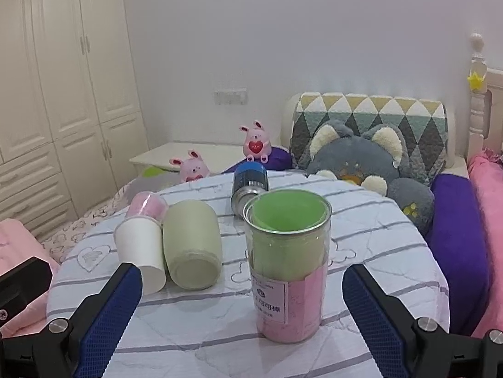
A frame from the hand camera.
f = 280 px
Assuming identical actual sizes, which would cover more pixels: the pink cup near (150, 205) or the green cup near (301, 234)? the green cup
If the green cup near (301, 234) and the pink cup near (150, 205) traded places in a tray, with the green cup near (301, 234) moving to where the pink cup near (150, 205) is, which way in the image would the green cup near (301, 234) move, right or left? left
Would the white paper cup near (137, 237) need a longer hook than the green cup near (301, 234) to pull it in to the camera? yes
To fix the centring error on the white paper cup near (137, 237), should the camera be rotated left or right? left
